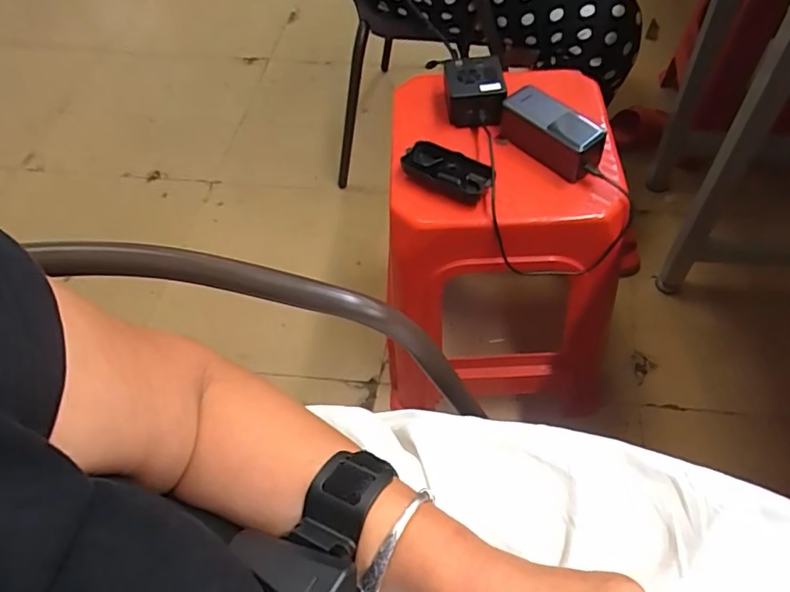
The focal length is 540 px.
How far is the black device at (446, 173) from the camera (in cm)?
63.7
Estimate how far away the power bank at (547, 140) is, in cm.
66.1
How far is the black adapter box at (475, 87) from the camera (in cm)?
70.5
